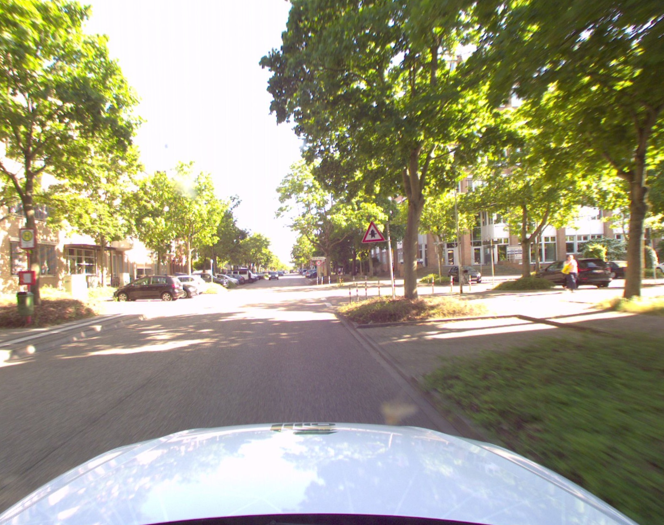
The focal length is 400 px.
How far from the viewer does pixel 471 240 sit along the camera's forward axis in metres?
55.4

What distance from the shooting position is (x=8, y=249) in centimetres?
2395

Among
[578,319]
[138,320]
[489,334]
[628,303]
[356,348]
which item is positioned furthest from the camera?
[138,320]

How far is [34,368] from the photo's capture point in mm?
6508

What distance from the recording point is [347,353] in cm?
728

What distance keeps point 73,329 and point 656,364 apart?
1255 cm

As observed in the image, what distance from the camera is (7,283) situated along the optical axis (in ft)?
77.8

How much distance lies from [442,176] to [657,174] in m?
16.1

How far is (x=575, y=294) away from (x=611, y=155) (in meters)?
5.82

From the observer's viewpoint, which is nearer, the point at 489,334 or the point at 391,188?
the point at 489,334

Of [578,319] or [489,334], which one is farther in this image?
[578,319]

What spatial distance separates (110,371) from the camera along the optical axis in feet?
20.0

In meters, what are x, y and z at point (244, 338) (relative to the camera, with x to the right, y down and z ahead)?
(-2.06, 1.75, 9.03)

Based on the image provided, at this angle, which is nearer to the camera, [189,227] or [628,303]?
[628,303]

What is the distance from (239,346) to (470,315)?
20.6 feet

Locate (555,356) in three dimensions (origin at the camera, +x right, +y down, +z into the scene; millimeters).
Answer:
(2259, 951, 4280)

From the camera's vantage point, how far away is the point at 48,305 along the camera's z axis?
1274 cm

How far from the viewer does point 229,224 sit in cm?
3916

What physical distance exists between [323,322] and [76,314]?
29.3 ft

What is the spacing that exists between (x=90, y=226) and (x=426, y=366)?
25.2 metres

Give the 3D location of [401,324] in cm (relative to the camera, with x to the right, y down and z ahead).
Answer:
(175, 161, 1060)

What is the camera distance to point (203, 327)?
11.1 metres

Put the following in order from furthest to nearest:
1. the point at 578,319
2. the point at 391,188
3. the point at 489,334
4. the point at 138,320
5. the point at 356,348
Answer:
1. the point at 391,188
2. the point at 138,320
3. the point at 578,319
4. the point at 489,334
5. the point at 356,348
